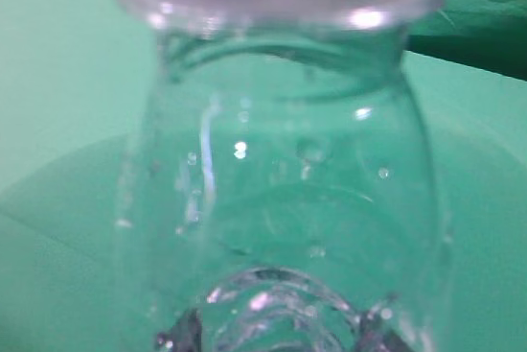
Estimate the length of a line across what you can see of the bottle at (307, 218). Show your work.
Actual span ~ 17.7 cm
Edges: (118, 218), (442, 218)
Span in the image = 442 - 118 = 324 px
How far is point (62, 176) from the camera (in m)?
0.27
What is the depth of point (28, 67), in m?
0.37
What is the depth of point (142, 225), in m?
0.25
